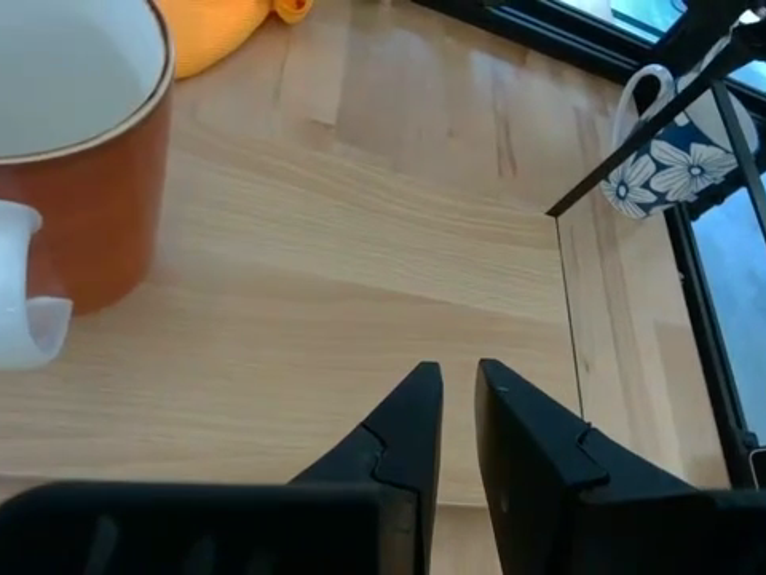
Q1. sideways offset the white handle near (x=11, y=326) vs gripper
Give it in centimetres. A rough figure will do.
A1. 11 centimetres to the left.

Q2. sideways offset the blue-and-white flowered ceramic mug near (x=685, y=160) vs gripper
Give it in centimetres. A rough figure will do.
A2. 21 centimetres to the right.

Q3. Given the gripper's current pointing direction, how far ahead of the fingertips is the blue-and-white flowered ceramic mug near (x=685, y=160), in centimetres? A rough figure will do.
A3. About 33 centimetres.

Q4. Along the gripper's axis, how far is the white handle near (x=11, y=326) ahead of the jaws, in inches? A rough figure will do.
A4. About 1 inch.

